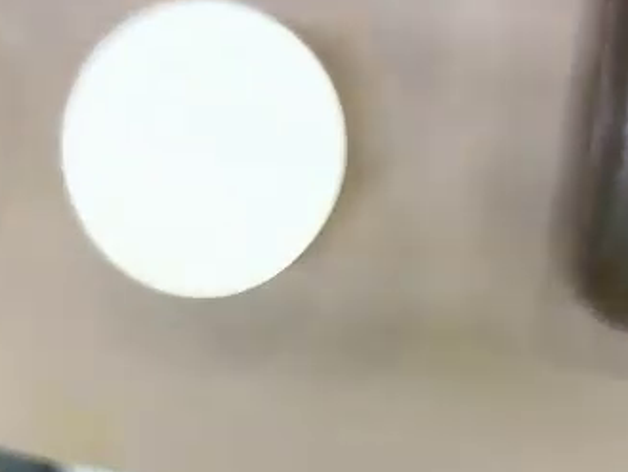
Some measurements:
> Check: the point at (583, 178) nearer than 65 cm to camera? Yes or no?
yes
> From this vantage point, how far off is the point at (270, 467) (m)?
Depth: 0.334 m.
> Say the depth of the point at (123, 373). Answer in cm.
That's 34.0 cm.
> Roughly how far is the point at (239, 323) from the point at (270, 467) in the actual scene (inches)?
Straight line: 3.0 in.
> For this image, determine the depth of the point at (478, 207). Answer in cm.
Depth: 28.8 cm.
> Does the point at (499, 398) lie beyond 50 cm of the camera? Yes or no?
no
